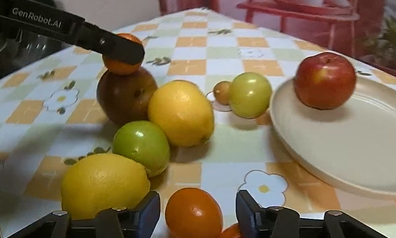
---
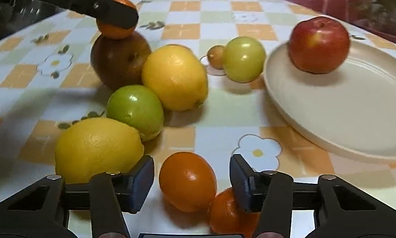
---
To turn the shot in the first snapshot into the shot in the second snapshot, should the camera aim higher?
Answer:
no
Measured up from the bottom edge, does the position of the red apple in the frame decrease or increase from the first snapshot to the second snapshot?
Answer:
increase
